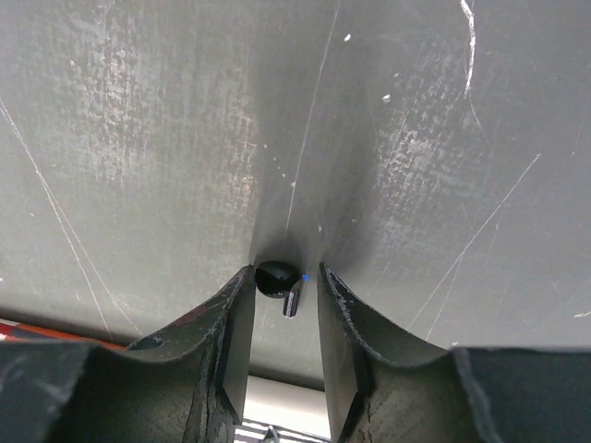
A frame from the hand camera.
- the point at (448, 240) distance from the point at (126, 325) (inches): 6
- the point at (504, 71) camera depth (inches): 4
- depth of the point at (190, 187) (inches): 5
- point-to-point distance the point at (217, 355)–the point at (190, 187) (inches): 3
- foreground pick, the point at (343, 29) vs the point at (217, 355): point at (217, 355)
- closer one (the point at (448, 240), the point at (126, 325)): point at (448, 240)
- the point at (504, 71) distance from the point at (343, 29) (inches): 2
